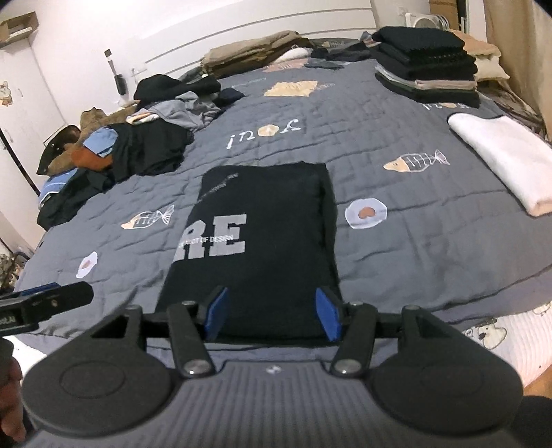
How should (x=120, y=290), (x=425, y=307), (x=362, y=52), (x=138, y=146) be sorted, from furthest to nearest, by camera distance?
(x=362, y=52)
(x=138, y=146)
(x=120, y=290)
(x=425, y=307)

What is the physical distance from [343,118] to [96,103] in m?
2.303

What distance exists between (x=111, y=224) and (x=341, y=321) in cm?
60.9

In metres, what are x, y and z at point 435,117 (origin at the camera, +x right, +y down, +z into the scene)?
(0.423, -0.298, 0.518)

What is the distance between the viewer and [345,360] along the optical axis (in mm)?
59

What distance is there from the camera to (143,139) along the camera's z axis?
0.725m

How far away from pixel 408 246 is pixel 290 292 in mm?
173

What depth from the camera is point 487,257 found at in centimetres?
26.5

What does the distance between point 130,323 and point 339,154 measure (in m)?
0.504

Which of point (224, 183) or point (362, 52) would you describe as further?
point (362, 52)

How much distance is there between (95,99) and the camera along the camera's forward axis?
1.706 m

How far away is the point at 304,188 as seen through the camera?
1.289 ft

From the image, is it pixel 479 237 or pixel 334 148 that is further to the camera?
pixel 334 148

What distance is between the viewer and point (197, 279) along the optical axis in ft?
1.076

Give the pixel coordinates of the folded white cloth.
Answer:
(503, 162)

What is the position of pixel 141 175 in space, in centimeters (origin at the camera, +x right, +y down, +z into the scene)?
(-37.4, -16.5, 66.2)

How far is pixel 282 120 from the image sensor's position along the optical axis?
67.9 cm

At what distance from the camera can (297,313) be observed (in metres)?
0.283
